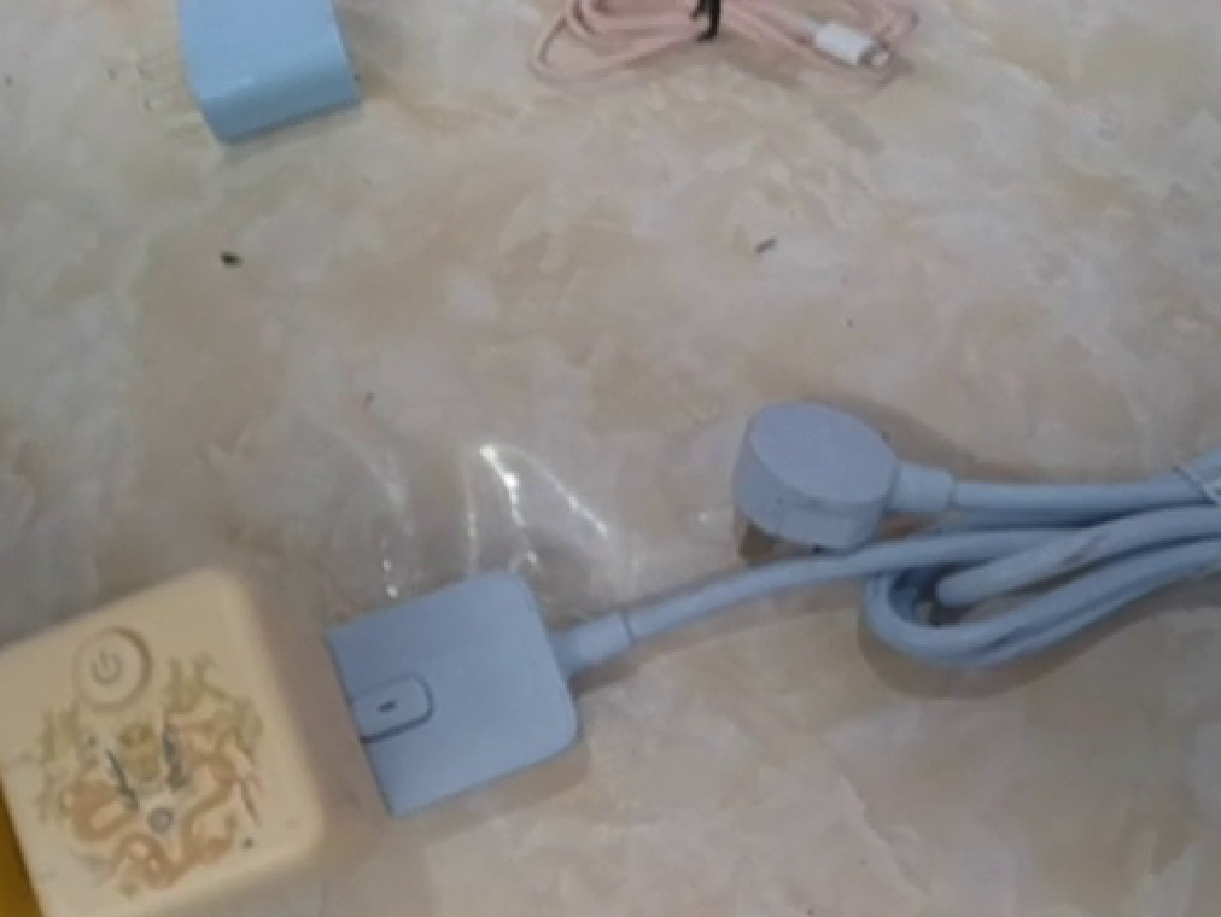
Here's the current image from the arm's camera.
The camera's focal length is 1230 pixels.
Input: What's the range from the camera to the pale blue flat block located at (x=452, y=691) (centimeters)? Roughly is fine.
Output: 26 centimeters
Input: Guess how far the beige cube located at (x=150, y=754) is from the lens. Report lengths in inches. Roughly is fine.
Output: 8 inches
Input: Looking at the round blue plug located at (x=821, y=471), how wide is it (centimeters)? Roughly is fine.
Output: 4 centimeters
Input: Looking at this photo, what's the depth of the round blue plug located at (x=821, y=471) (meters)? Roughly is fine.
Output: 0.27 meters
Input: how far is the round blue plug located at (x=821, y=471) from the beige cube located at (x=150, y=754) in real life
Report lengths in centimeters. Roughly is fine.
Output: 15 centimeters
